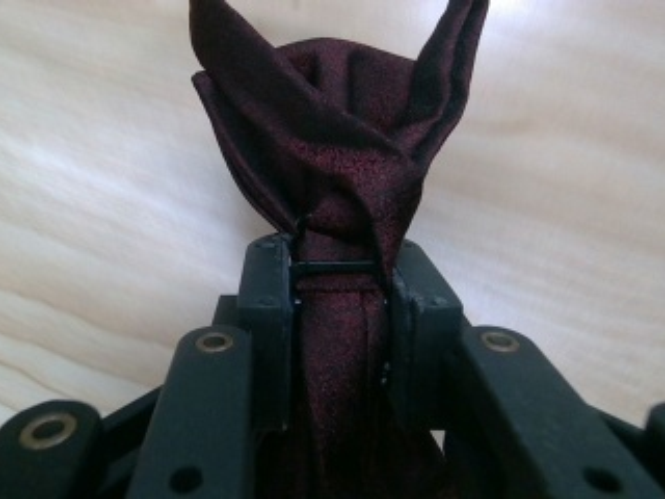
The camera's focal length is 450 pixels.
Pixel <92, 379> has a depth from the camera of 12.4cm.
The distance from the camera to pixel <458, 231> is 14.7cm.
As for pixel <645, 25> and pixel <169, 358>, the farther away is pixel <645, 25>.
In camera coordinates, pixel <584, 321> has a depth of 14.5cm.
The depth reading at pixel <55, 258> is 13.0cm.
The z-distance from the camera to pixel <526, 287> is 14.6cm.
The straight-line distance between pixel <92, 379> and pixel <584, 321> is 14.9cm.
